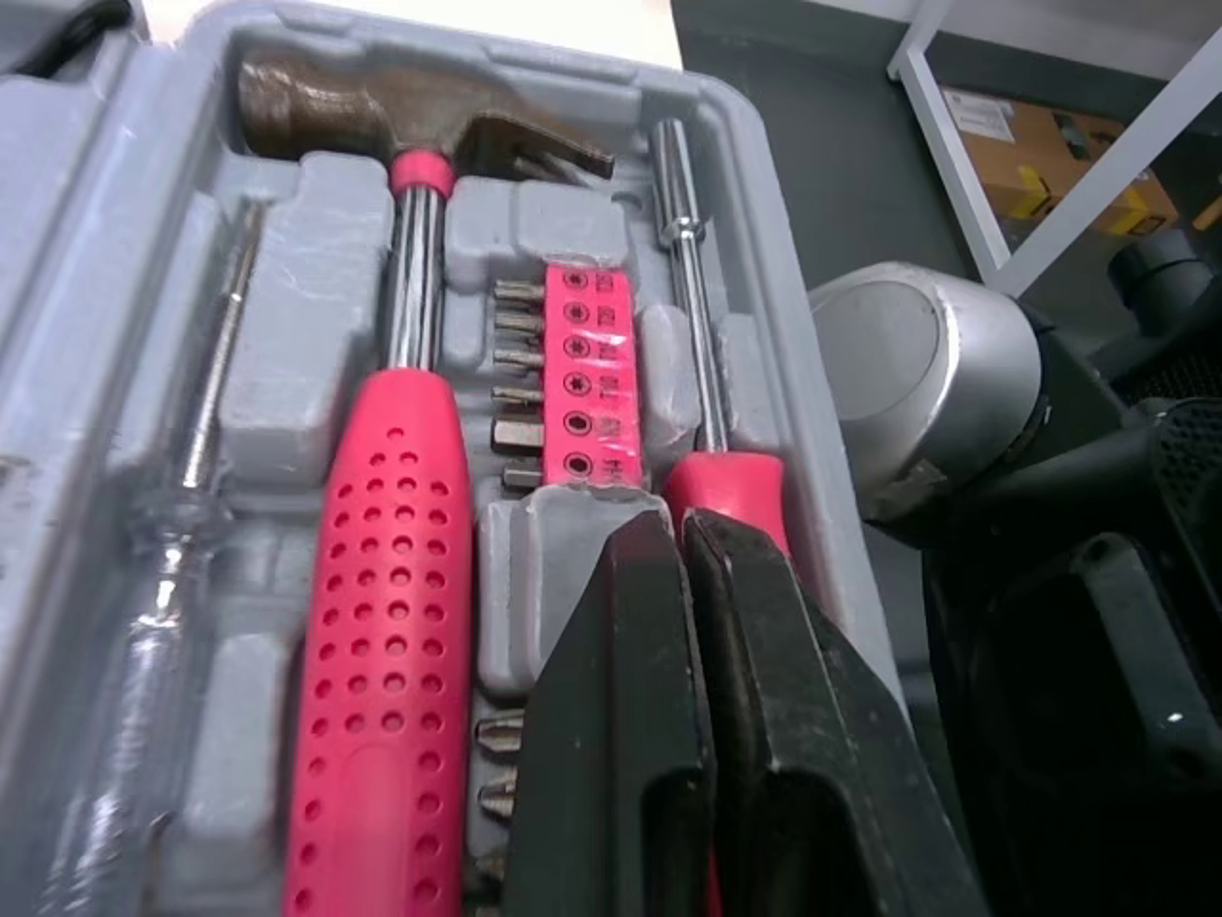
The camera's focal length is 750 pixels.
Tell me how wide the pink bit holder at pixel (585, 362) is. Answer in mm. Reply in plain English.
The real width of the pink bit holder at pixel (585, 362) is roughly 16mm.
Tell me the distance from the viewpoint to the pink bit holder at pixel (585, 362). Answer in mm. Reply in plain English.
Along the camera's viewing axis, the pink bit holder at pixel (585, 362) is 125mm out.
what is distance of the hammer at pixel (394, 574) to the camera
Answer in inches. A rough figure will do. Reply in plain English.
Along the camera's viewing axis, the hammer at pixel (394, 574) is 4in out.
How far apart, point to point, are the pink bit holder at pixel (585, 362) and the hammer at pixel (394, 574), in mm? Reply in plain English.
Going straight from the pink bit holder at pixel (585, 362) to the hammer at pixel (394, 574) covers 48mm.
